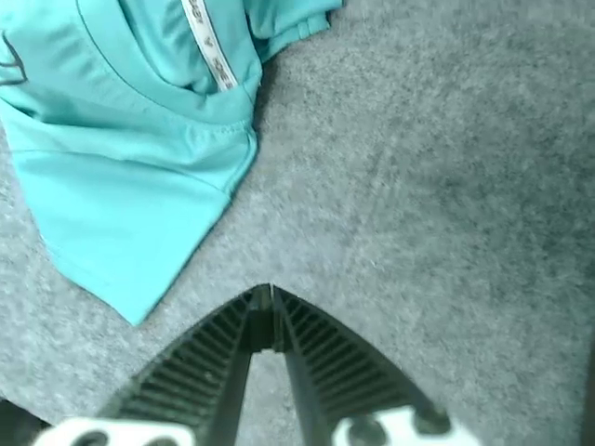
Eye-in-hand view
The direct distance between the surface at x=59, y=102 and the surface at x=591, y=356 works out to 33.2 cm.
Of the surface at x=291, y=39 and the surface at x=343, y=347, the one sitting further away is the surface at x=291, y=39.
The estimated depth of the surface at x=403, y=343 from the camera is 24.0 cm.
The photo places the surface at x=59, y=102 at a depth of 24.7 cm.
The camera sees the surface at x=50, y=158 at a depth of 25.2 cm.
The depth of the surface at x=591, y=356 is 22.6 cm.
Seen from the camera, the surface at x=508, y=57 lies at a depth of 22.5 cm.
